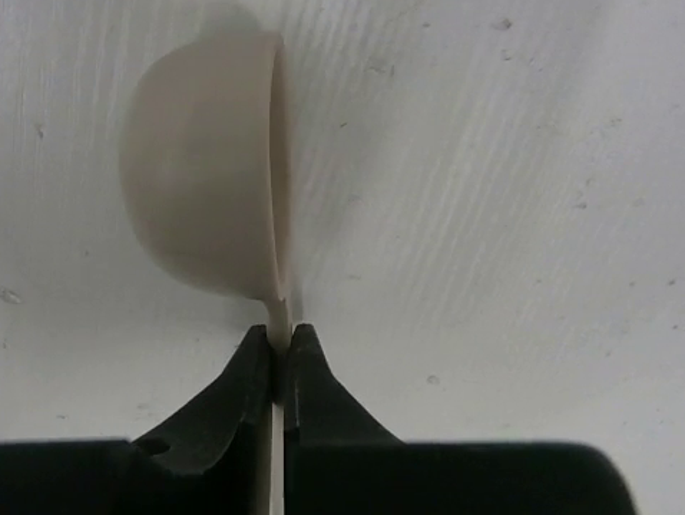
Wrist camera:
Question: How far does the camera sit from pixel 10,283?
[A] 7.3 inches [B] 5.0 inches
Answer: [B]

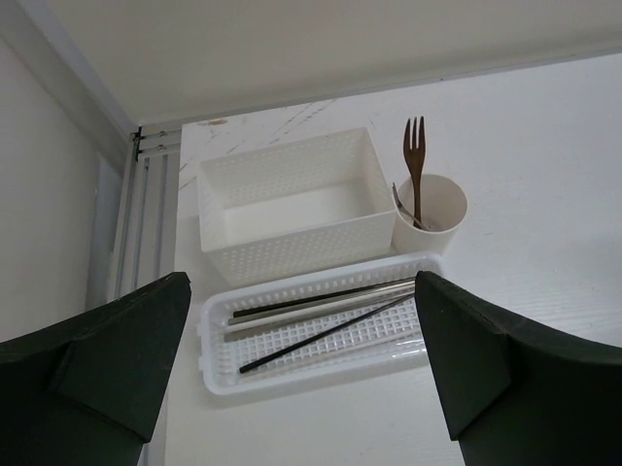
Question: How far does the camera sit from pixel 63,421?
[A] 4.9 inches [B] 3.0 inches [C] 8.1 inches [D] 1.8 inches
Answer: [B]

